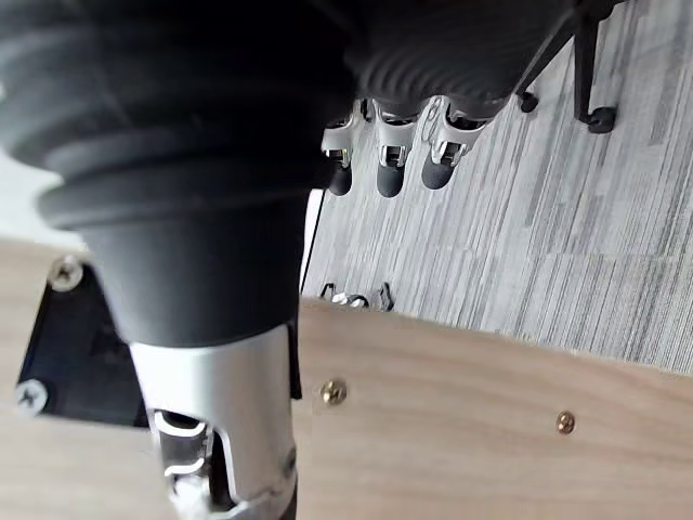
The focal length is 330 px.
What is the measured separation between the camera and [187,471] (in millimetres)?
63

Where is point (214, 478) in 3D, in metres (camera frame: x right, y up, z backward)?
(-0.024, -0.040, -0.063)

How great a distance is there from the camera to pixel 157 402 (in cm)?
5.9

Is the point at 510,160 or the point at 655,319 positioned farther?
the point at 510,160

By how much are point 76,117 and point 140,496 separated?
13.0 cm

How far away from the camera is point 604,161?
78.5 cm

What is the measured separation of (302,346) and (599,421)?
156 millimetres

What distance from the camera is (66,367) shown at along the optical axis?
0.119 m

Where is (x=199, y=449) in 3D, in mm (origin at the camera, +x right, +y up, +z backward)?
(-26, -33, -61)

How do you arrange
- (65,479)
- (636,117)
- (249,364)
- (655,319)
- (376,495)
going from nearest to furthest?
(249,364) < (65,479) < (376,495) < (655,319) < (636,117)

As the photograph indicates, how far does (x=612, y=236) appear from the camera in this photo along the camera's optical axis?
739 mm

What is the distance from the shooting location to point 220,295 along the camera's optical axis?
0.176ft

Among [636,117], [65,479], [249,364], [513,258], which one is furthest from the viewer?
[513,258]

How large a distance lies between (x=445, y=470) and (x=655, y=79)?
39.75 inches

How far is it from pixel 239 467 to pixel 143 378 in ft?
0.082

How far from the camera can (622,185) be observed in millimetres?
740

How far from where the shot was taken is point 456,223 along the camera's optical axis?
4.392 ft

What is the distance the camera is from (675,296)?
60.4cm

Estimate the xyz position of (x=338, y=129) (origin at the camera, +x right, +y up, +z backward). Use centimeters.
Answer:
(0.0, 5.8, -13.2)

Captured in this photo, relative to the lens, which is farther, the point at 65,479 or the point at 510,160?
the point at 510,160

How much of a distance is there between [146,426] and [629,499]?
233mm

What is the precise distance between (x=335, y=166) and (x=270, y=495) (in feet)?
0.226

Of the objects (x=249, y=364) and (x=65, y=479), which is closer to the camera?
(x=249, y=364)
